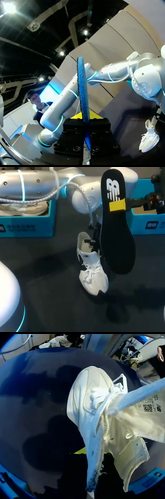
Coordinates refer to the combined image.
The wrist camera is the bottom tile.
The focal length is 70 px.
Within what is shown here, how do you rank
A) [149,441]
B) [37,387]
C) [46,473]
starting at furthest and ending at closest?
1. [149,441]
2. [37,387]
3. [46,473]

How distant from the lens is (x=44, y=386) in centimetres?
19.7

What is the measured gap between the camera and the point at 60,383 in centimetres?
20.6

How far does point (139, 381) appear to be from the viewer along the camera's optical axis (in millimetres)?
282

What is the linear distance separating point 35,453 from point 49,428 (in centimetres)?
9.2

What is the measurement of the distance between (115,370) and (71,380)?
208 mm

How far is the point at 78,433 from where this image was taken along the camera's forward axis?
188 millimetres

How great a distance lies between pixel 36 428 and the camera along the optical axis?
0.17m

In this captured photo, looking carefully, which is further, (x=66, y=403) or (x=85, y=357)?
(x=85, y=357)

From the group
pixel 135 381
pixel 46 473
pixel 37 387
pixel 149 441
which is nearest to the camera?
pixel 46 473

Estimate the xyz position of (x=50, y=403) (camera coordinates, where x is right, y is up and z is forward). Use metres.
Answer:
(-0.091, 0.036, 0.191)

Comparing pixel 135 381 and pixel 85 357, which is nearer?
pixel 85 357

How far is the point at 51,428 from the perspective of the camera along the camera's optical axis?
180 mm

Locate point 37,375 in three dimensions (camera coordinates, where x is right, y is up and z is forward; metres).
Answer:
(-0.170, 0.149, 0.199)

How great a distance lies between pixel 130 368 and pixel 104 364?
0.651 feet

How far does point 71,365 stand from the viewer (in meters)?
0.23

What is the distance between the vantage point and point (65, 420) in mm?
189

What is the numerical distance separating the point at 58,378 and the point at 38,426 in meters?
0.16

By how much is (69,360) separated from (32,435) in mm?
303

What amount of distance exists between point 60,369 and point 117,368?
0.25m

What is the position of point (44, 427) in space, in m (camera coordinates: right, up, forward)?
(-0.105, -0.027, 0.177)

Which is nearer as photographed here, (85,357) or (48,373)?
(48,373)

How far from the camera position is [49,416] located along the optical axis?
18.4 cm
